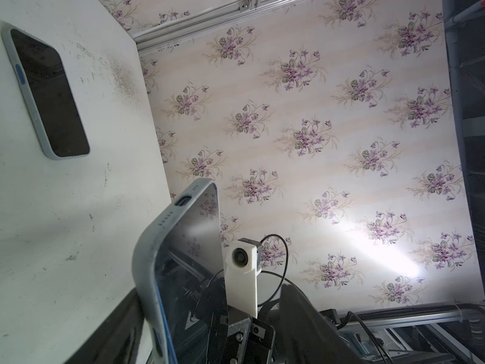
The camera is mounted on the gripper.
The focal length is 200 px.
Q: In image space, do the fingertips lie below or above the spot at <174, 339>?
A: In the photo, the fingertips are above the spot at <174, 339>.
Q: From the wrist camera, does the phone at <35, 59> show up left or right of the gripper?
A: For the phone at <35, 59>, it's left.
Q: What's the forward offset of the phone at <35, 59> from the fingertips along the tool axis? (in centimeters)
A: I'd say 23.8 cm.
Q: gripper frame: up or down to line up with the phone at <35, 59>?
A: The gripper should go up.
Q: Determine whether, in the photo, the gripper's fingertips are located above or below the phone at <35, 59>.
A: The gripper's fingertips appear below the phone at <35, 59> in the photo.
